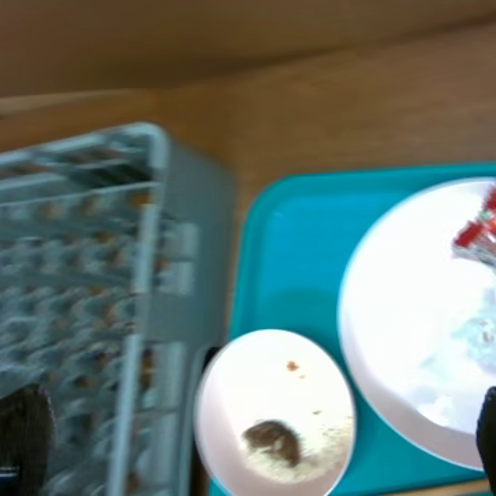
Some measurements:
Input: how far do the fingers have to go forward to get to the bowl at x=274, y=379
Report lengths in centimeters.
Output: About 19.9 centimetres along the axis.
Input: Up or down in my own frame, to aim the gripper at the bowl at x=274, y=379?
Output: It's down in the gripper's frame.
